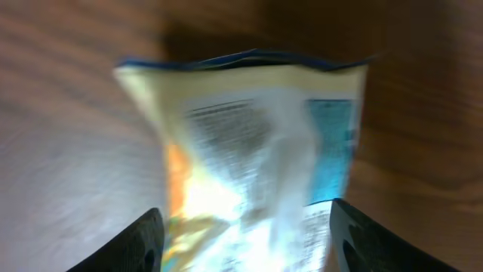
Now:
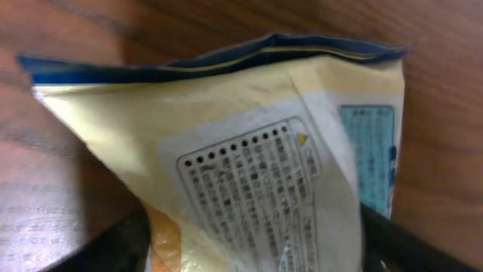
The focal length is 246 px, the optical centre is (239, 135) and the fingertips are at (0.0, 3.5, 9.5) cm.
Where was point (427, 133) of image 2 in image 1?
[402, 126]
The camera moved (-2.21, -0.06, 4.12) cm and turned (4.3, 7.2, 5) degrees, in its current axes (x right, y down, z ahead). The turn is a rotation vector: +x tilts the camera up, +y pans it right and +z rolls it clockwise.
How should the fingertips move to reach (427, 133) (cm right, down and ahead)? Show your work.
Same point in image 1: (402, 126)
Lens distortion: small
Without the rotation = (402, 126) rotated by (-4.3, -7.2, -5) degrees = (360, 133)
Shift in x = 360 - 427 = -67 px
Pixels from centre = 360 - 239 = 121 px
Depth = (focal length · move right - pixels from centre · move ahead) / shift = (246 · (-2.21) - 121 · 4.12) / (-67) = (-543.66 - 498.52) / (-67) = -1042.18 / (-67) = 15.6 cm
Right of the camera ≈ 12.1 cm
Down from the camera ≈ -0.1 cm
From the fingertips = (right, down, depth) - fingertips = (12.1, -0.1, 15.6) - (0.0, 3.5, 9.5) = (12.1, -3.6, 6.1) cm
Between the fingers? no
